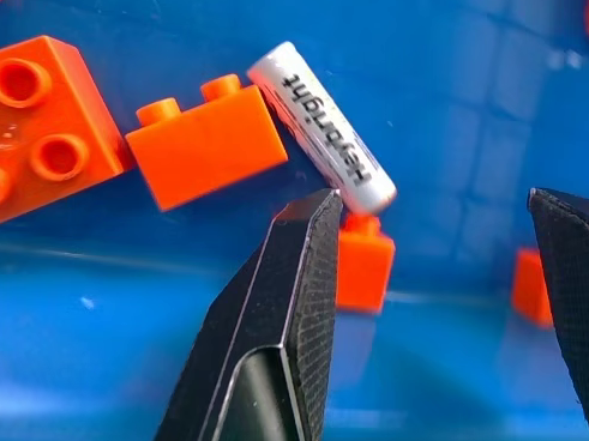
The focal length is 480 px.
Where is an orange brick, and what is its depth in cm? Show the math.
Pixel: (204, 146)
Opposite edges: (139, 165), (268, 112)
Span in the image = √((268 − 139)² + (165 − 112)²) = 139 px
True span ≈ 3.2 cm
Depth = focal length × true span / span in the image = 480 × 3.2 / 139 = 11.1 cm
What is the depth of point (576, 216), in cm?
8.2
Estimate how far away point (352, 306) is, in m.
0.126
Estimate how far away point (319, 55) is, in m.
0.133
